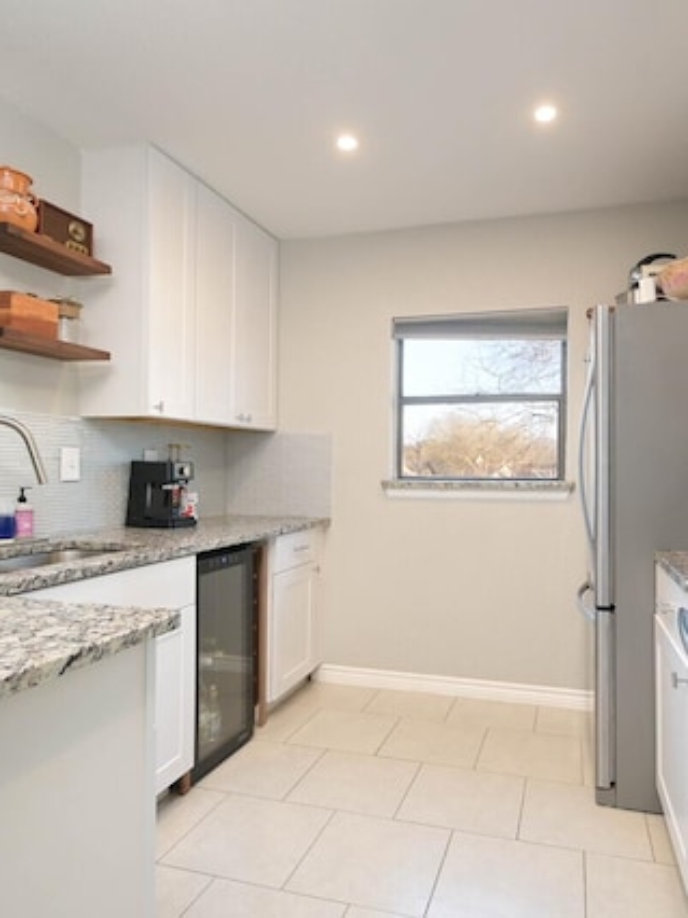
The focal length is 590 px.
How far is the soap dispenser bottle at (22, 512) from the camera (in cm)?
211.9
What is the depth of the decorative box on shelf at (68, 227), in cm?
222.3
